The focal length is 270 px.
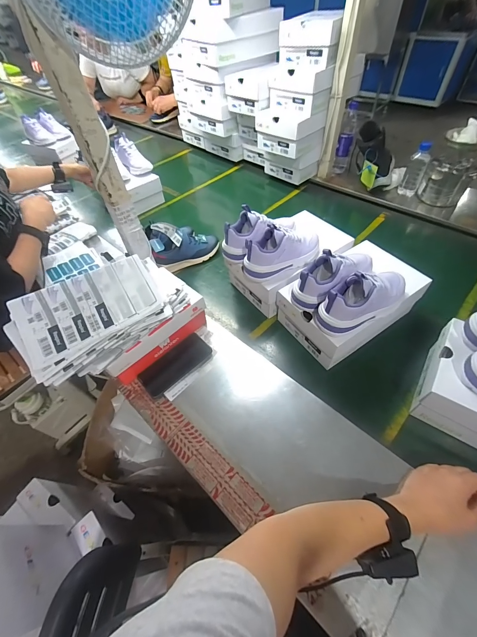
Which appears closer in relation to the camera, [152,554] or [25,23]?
[25,23]

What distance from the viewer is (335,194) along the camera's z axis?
111.8 centimetres

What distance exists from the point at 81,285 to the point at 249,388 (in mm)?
390

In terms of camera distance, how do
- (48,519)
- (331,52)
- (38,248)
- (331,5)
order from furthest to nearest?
1. (331,5)
2. (331,52)
3. (38,248)
4. (48,519)

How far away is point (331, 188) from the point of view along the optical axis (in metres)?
1.102

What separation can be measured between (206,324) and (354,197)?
823 millimetres

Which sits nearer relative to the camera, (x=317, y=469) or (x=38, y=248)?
(x=317, y=469)

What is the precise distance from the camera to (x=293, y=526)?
0.322 meters

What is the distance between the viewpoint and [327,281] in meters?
0.549

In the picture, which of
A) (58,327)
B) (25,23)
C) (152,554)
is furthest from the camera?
(152,554)

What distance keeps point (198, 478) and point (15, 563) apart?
325 mm

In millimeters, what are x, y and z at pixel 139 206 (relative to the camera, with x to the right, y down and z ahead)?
(-378, -424, 1045)

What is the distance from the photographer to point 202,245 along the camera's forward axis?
85.5 cm

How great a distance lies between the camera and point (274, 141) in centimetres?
99.8

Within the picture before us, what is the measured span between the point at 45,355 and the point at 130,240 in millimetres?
287

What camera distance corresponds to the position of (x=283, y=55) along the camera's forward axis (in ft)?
2.911

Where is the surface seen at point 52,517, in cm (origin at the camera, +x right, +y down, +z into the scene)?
(-42.3, 45.3, 62.5)

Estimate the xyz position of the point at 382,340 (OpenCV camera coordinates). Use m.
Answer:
(0.386, 0.058, 0.735)

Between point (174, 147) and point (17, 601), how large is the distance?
2311mm

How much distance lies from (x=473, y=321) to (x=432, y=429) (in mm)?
222

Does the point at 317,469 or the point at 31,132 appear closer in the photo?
the point at 317,469

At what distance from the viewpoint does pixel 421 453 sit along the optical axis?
0.562 m

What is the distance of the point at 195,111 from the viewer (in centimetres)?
116.6
